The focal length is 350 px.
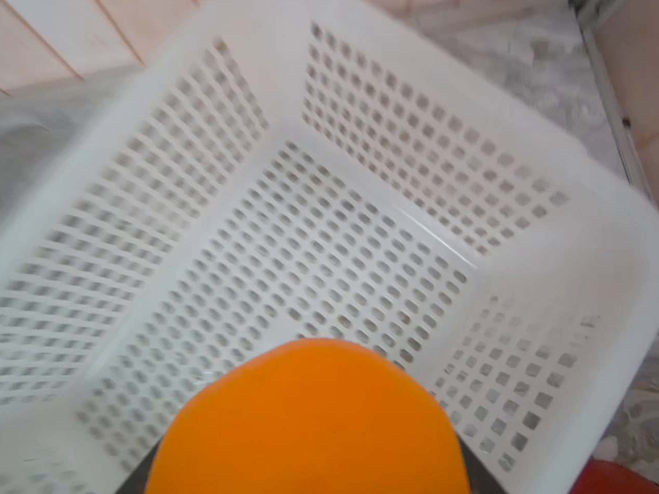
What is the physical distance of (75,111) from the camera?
0.961 ft

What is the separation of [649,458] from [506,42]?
0.304 meters

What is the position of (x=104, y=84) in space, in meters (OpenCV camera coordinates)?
(-0.206, -0.138, 0.302)

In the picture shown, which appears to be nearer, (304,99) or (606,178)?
(606,178)

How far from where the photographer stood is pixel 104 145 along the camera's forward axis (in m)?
0.174

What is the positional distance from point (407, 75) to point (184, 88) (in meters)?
0.127

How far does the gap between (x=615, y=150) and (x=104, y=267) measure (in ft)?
1.245

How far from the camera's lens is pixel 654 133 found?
30.4 cm

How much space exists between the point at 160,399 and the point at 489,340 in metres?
0.226

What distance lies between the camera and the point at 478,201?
0.215 meters

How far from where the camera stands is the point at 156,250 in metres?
0.237

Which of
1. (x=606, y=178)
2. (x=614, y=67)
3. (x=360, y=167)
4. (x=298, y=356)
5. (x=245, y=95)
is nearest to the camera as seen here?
(x=298, y=356)

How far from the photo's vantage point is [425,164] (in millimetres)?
219

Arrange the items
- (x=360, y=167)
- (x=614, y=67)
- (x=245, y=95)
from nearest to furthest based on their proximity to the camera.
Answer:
(x=245, y=95) < (x=360, y=167) < (x=614, y=67)

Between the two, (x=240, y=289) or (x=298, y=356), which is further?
(x=240, y=289)

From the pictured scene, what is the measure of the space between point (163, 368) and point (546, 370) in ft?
0.785

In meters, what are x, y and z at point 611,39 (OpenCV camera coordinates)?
(0.249, -0.171, 0.315)

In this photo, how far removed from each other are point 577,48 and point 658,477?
0.984 feet

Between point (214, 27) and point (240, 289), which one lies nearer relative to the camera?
point (214, 27)

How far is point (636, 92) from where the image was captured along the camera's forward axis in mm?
310

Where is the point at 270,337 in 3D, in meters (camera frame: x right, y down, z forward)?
(-0.043, 0.061, 0.247)

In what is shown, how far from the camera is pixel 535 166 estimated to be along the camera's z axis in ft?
0.591

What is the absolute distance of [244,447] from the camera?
6.3 cm
